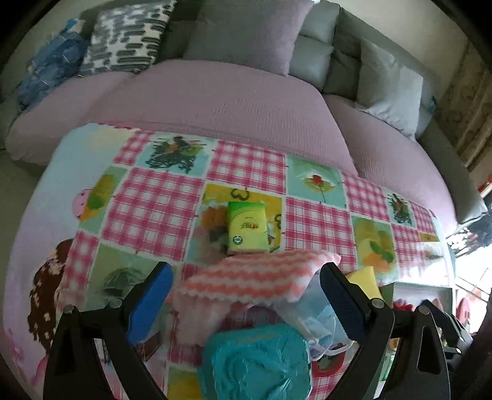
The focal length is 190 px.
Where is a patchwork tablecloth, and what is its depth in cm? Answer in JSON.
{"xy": [160, 197], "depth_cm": 24.3}
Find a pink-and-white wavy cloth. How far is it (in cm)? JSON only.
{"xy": [255, 274], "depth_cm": 16.7}
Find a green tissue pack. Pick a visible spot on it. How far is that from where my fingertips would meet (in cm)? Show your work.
Where the fingertips would meet: pixel (244, 260), depth ≈ 13.1 cm
Green tissue pack: pixel (246, 228), depth ≈ 22.1 cm
Forward = object depth - fingertip depth = 22.1 - 13.1 = 9.0 cm
Right of the fingertips ≈ 0.2 cm
Down from the fingertips ≈ -1.5 cm
Total distance = √(forward² + right² + down²) = √(9.0² + 0.2² + (-1.5)²) = 9.1 cm
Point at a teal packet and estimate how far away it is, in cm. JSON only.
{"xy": [258, 363], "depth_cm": 9.9}
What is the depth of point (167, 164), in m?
0.272
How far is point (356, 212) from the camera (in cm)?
30.0
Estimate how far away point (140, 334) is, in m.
0.062
